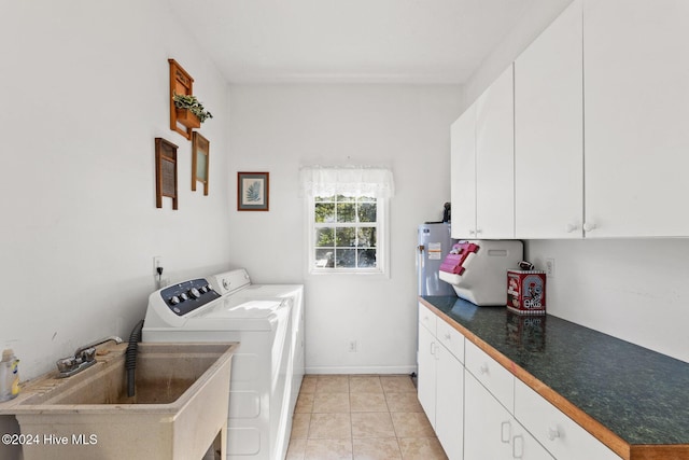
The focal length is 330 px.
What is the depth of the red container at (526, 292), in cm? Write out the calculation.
Opposite edges: (526, 270), (526, 314)
Physical size ≈ 27.5 cm
Apparent size = 314 - 270 = 44 px
Distance = focal length * physical size / apparent size = 330 * 27.5 / 44 = 206.2 cm
